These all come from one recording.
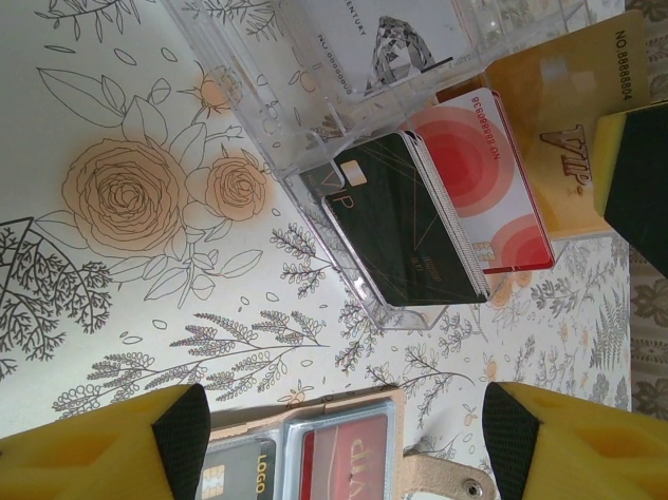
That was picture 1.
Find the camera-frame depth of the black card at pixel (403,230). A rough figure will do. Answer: approximately 18cm
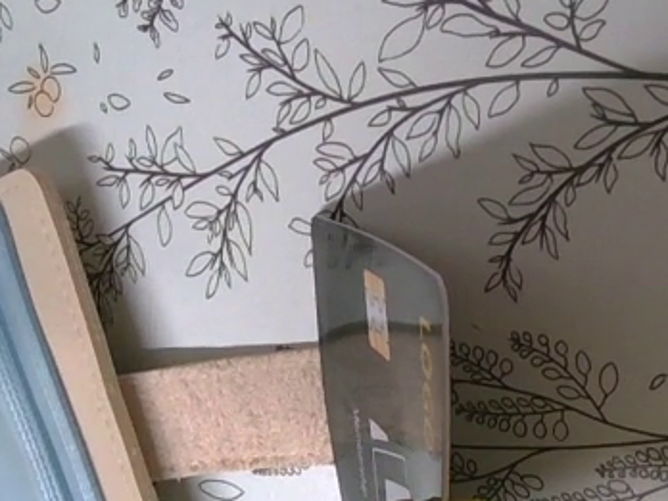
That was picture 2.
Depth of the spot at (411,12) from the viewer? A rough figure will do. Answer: approximately 11cm
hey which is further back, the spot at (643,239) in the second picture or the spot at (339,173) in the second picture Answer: the spot at (339,173) in the second picture
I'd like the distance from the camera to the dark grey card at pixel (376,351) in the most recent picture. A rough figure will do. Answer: approximately 11cm
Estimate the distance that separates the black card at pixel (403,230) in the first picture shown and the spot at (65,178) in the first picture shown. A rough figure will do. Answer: approximately 13cm
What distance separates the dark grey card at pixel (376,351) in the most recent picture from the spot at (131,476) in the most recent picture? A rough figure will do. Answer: approximately 6cm
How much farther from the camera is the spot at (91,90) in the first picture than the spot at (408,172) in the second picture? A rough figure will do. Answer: 2cm
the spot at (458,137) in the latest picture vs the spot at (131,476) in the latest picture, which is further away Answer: the spot at (131,476) in the latest picture
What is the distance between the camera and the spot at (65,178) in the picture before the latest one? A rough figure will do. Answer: approximately 13cm
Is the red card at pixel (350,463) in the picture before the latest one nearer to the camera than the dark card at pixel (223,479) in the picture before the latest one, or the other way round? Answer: the dark card
